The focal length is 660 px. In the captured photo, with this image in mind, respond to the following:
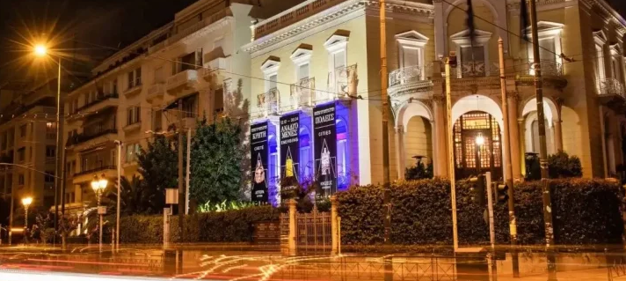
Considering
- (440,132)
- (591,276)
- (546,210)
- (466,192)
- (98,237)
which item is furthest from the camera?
(98,237)

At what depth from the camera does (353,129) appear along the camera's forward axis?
33.1 meters

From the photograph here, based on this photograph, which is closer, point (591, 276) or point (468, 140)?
point (591, 276)

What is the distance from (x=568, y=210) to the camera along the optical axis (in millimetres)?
22912

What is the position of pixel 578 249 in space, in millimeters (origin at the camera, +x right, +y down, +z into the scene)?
(8892, 3657, 22145)

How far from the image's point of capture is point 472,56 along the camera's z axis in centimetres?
3247

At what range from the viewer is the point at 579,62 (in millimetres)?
31078

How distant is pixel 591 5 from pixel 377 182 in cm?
1377

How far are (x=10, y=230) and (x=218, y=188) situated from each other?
19.2 meters

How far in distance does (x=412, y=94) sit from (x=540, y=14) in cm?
736

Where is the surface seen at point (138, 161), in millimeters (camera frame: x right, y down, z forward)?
(-11437, 1383, 43321)

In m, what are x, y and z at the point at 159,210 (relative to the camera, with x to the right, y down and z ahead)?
(-9.39, 4.25, 40.41)

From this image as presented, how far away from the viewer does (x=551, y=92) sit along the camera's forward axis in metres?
30.2

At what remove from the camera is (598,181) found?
23005 millimetres

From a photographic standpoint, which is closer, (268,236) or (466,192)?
(466,192)

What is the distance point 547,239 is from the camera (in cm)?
1714

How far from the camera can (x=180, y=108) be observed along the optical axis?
44.7m

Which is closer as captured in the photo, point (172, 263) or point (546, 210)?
point (546, 210)

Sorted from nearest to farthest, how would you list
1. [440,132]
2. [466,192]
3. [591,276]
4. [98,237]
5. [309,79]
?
[591,276]
[466,192]
[440,132]
[309,79]
[98,237]

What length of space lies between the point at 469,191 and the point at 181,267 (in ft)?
35.5

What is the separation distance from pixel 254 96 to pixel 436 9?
12.7 meters

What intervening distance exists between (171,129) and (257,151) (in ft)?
21.8

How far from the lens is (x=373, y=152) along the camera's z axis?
106 feet
